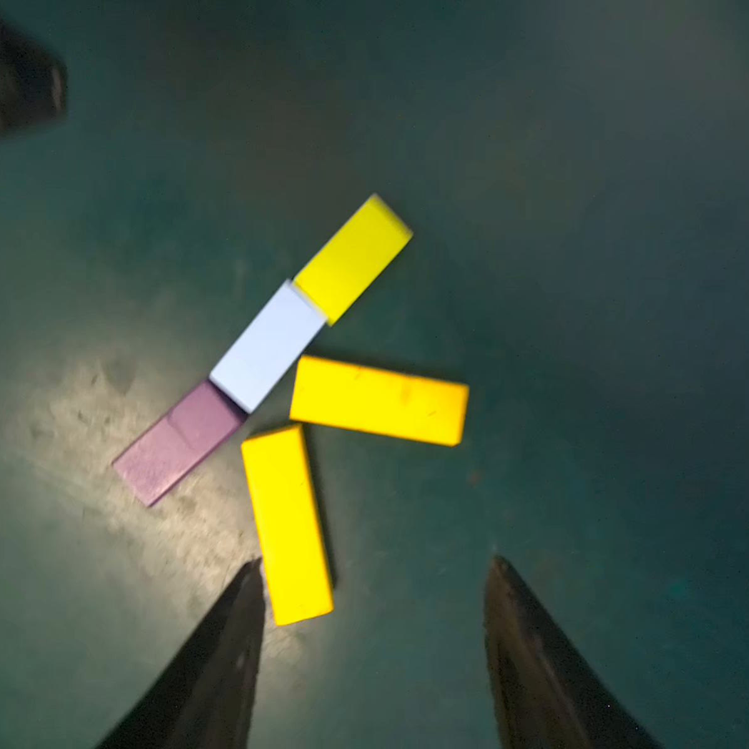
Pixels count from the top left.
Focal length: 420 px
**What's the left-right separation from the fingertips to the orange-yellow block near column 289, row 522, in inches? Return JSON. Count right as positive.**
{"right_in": -1.6}

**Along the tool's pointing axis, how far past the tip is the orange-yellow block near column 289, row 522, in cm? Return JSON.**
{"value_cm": 9.4}

